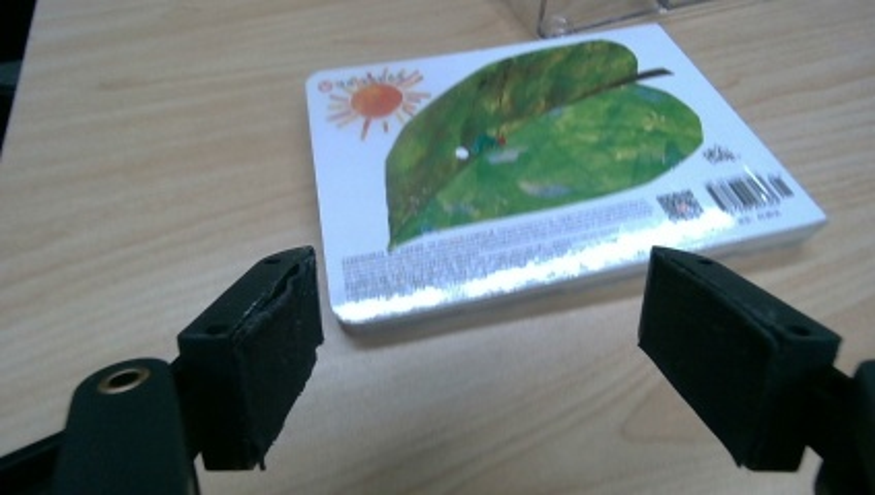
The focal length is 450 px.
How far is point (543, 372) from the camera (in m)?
0.147
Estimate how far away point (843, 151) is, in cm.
20.1
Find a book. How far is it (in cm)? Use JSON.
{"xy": [521, 159], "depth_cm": 18.0}
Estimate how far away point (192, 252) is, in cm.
16.8
